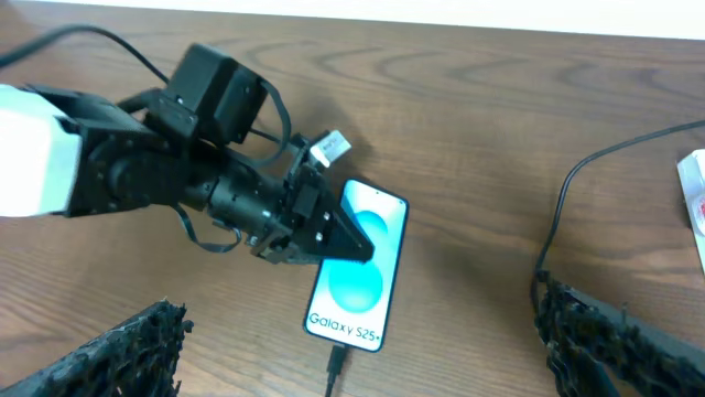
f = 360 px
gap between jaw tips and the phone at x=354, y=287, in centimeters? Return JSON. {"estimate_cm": 25.2}
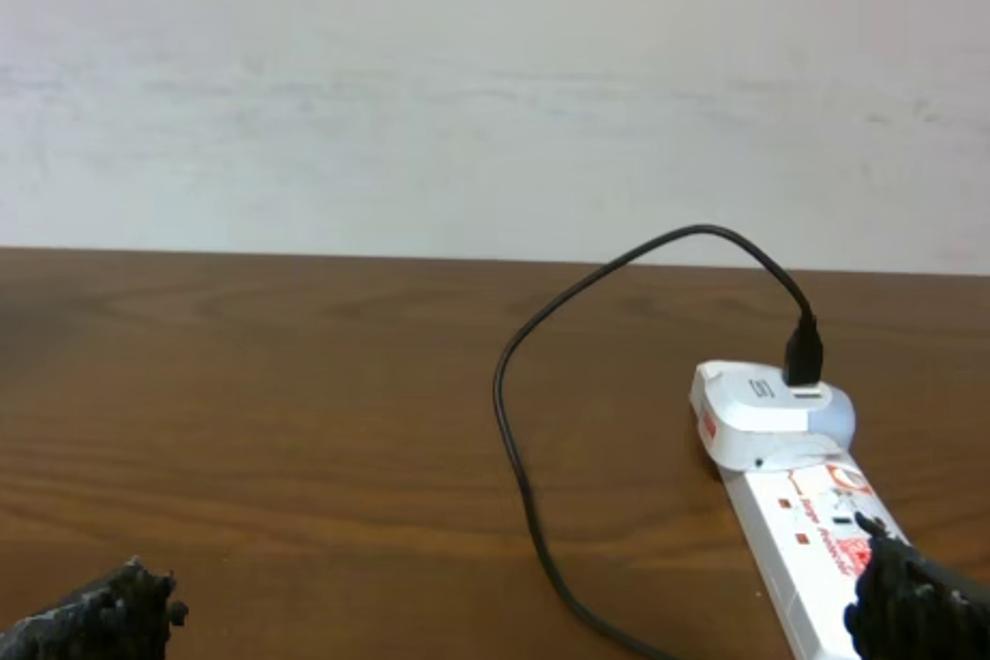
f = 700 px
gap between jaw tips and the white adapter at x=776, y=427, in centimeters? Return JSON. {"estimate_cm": 27.2}
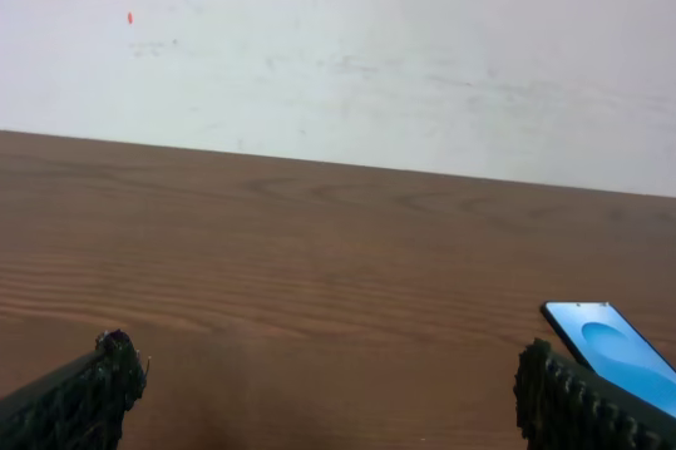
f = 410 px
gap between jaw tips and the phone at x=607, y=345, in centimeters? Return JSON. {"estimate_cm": 34.2}
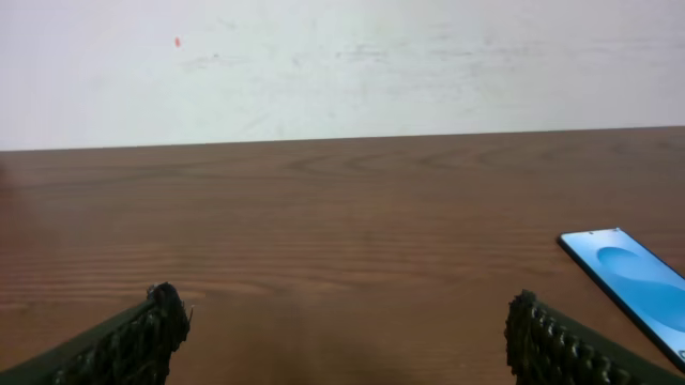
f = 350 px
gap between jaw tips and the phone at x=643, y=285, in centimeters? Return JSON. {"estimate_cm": 33.8}
